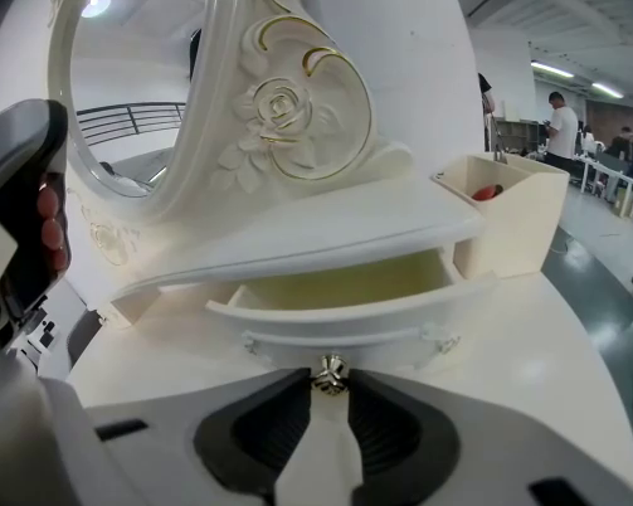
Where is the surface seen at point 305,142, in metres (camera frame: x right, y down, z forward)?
(-0.013, -0.114, 0.188)

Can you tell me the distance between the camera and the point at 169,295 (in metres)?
0.37

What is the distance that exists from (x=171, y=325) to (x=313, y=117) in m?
0.36

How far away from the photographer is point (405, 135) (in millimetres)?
191

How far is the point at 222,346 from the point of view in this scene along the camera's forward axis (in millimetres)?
194

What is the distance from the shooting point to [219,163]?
8.62 inches

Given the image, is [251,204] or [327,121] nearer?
[327,121]

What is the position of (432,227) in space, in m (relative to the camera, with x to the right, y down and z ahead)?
(0.061, -0.015, 0.091)

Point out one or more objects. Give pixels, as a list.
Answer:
- small metal knob [331,374]

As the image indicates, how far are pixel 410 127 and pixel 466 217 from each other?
16.0cm

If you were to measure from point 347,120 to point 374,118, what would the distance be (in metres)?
0.03

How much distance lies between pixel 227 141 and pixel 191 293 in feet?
0.91

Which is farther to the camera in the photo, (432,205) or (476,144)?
(476,144)

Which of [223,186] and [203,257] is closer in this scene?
[203,257]

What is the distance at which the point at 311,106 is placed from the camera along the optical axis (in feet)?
0.53

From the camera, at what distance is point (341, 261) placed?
10.2 centimetres

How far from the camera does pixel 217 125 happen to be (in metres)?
0.19

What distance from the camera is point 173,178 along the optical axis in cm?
23.0
